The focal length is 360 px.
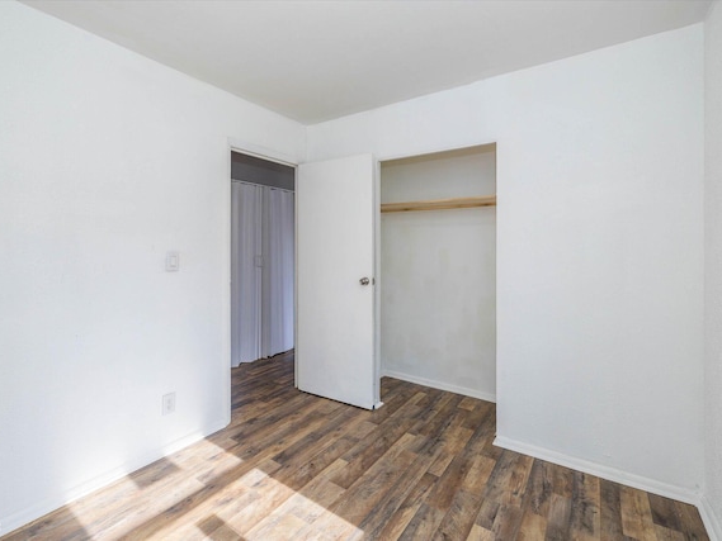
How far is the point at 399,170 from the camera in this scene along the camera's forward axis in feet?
11.6

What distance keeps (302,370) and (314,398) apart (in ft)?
0.90

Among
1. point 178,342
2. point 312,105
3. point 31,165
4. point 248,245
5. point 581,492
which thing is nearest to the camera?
point 31,165

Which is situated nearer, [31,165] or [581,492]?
[31,165]

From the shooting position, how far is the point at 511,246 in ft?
7.66

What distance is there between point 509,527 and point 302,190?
8.91 ft

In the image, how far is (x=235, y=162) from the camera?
416cm

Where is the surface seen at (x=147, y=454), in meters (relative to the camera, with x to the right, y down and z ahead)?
(-1.29, 1.11, 2.10)

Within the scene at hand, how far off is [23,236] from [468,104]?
8.74 ft

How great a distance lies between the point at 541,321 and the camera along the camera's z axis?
225 centimetres

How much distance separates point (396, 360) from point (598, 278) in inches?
80.3

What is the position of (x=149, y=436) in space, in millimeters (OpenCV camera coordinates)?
(-1289, 1009, 2118)

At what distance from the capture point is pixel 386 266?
3.69 m

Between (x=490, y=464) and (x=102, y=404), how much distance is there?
2.24m

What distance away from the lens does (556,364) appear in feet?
7.25

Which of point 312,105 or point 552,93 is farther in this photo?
point 312,105

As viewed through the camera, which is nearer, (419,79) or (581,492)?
(581,492)

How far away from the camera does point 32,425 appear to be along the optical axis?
64.8 inches

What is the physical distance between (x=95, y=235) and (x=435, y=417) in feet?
8.39

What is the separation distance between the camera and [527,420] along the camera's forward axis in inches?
90.9

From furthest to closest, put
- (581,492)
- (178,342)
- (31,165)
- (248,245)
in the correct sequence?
(248,245)
(178,342)
(581,492)
(31,165)

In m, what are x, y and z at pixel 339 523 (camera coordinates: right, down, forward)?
(-0.10, 1.18, 1.65)

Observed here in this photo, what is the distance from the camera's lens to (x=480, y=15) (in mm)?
1761
